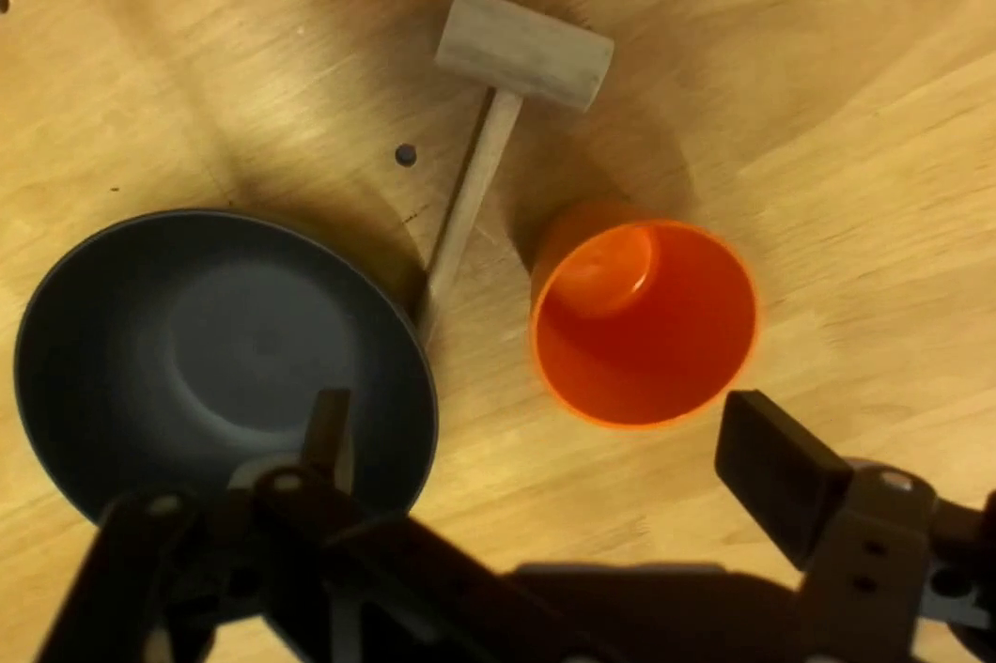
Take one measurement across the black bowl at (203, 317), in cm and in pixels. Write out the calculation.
True size ≈ 16.5 cm
Edges: (15, 368), (425, 357)
Apparent size = √((425 - 15)² + (368 - 357)²) = 410 px
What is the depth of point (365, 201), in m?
0.307
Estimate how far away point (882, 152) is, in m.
0.287
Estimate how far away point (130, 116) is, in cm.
29.7
